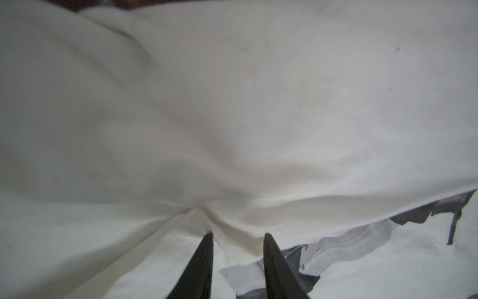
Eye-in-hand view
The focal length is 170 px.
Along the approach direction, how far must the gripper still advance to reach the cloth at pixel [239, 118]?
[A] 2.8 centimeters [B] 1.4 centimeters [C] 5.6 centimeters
A
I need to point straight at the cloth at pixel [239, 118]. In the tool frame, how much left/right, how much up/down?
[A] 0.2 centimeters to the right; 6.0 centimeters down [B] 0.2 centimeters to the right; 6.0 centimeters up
B
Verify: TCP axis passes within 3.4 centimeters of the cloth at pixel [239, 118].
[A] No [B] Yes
A
